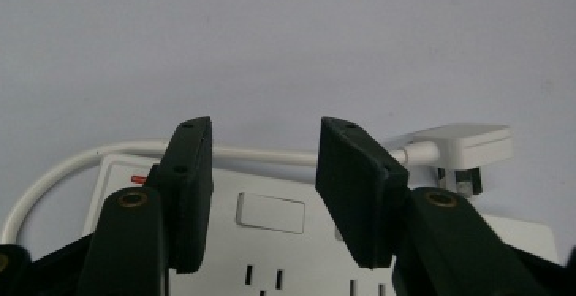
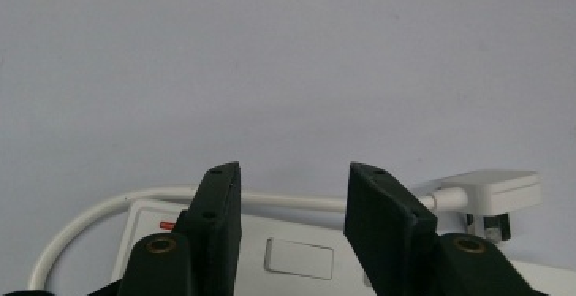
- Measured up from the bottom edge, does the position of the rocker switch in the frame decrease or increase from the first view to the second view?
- decrease
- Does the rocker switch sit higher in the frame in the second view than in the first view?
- no
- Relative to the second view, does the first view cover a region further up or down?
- down
